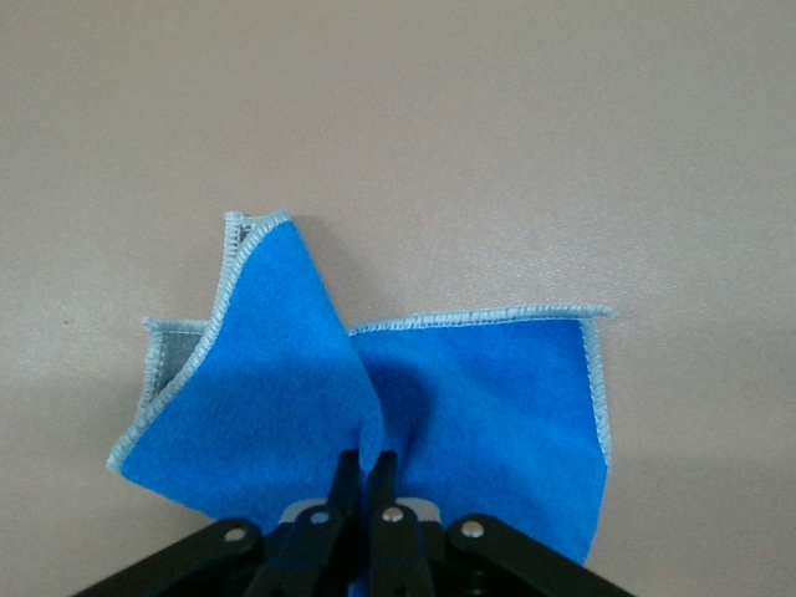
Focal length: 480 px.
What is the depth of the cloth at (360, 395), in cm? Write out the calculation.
Physical span ~ 18.5 cm
Edge pixels: (150, 337), (607, 464)
Apparent span = sqrt((607 - 150)**2 + (464 - 337)**2) = 474 px
Depth = focal length * physical span / apparent span = 480 * 18.5 / 474 = 18.7 cm
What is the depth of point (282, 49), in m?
0.209
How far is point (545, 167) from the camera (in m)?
0.199
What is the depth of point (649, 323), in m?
0.192
